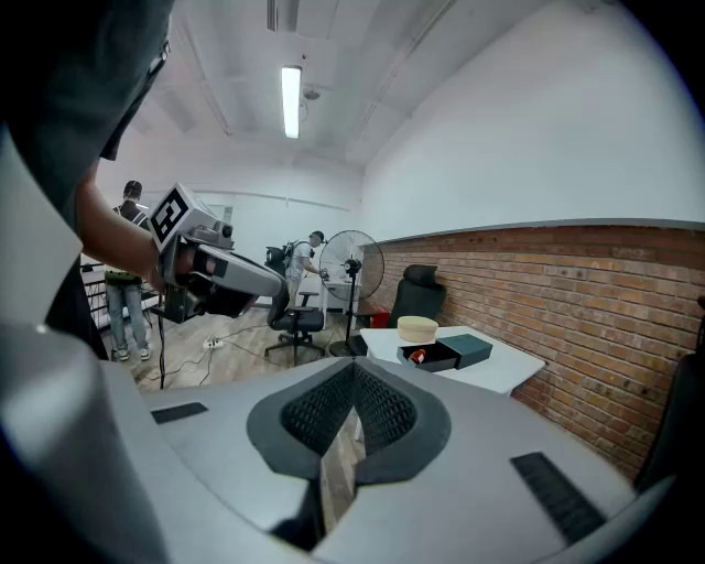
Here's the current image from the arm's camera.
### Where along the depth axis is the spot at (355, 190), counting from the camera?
about 342.4 cm

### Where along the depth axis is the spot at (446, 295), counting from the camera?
about 130.0 cm

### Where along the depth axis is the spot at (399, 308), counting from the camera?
about 155.3 cm

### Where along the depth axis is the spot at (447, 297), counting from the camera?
about 128.5 cm

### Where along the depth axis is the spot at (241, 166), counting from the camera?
about 267.6 cm

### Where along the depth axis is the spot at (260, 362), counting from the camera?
about 148.8 cm

